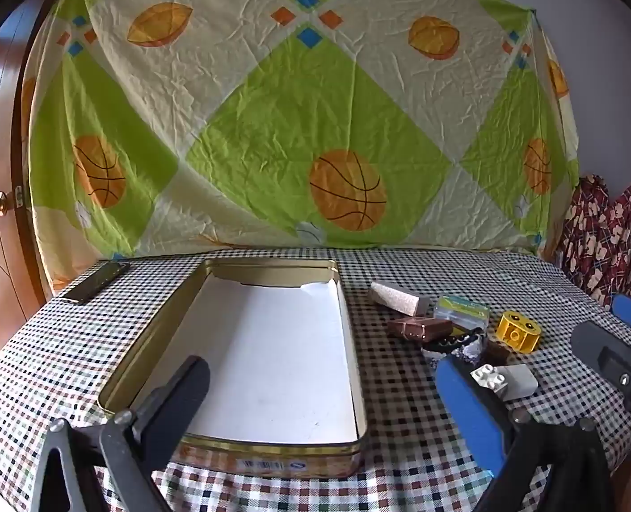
the point at (x=464, y=124) depth (from camera): 18.9 inches
the point at (x=240, y=200) ↔ the point at (x=314, y=501) distance: 18.9 inches
the point at (x=240, y=200) camera distance: 19.6 inches
the point at (x=314, y=501) distance to camera: 4.9 inches
the point at (x=367, y=275) depth from viewpoint: 18.3 inches
lens-to-point at (x=357, y=198) distance: 20.1 inches
farther target (the point at (x=266, y=310), the point at (x=426, y=286)): The point at (x=426, y=286)
